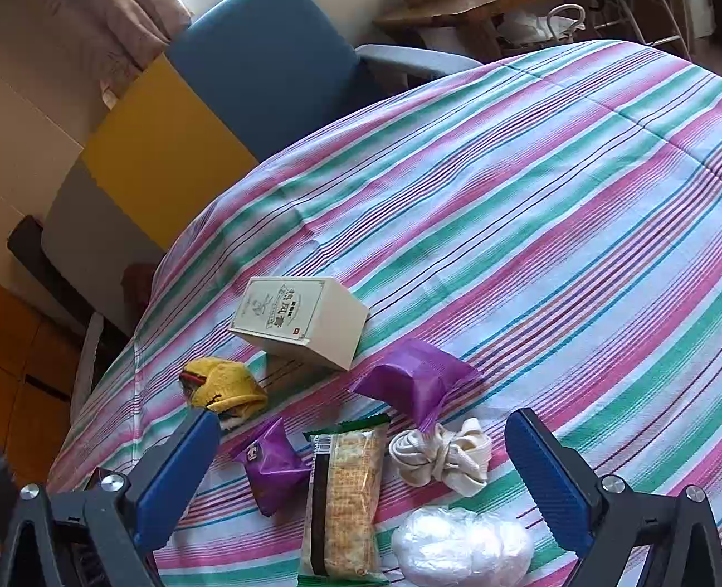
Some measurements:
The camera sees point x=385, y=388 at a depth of 0.186m.
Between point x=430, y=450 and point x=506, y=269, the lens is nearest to point x=430, y=450.
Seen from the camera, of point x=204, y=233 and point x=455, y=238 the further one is point x=204, y=233.
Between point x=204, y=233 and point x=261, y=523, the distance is 0.326m.
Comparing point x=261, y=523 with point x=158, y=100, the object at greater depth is point x=158, y=100.
